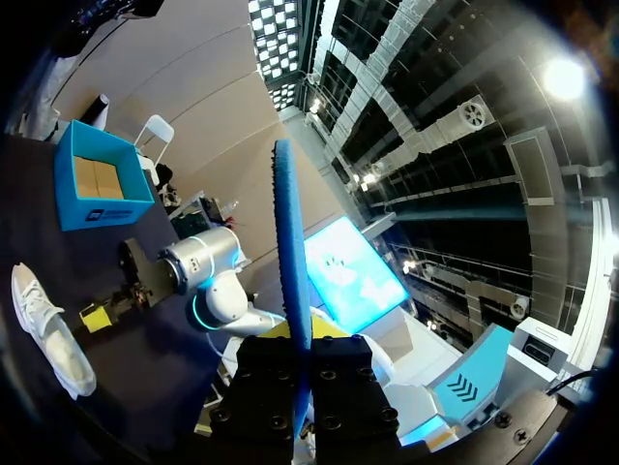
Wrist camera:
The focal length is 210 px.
The estimated depth of pixel x=279, y=303 from the camera is 7.1 feet.
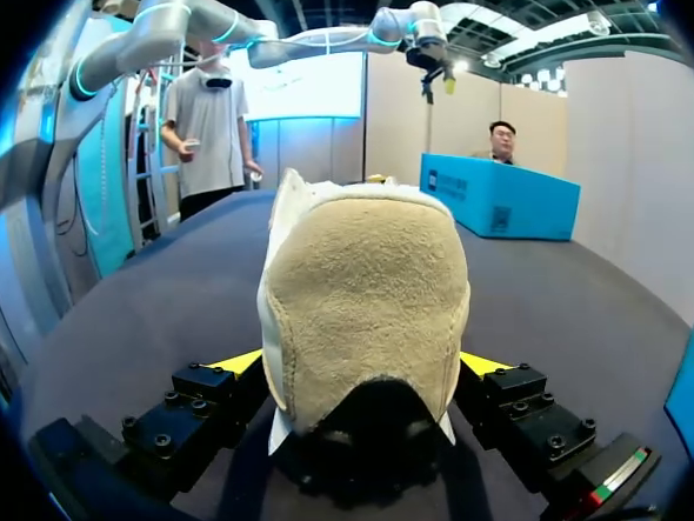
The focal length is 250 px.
The estimated depth of pixel x=402, y=119 from the camera is 6.0 feet.
